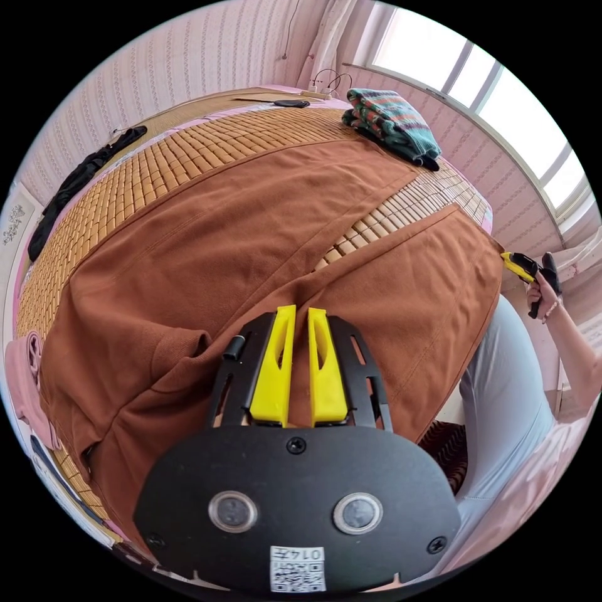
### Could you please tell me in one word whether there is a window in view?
Yes

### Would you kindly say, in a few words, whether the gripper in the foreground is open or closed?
It is slightly open.

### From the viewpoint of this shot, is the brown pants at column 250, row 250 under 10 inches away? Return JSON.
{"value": true}

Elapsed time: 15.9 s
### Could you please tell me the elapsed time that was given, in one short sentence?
The elapsed time given is 15.9 s.

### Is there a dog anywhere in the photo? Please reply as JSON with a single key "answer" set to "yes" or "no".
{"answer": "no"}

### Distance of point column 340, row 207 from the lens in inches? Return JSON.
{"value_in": 9.6}

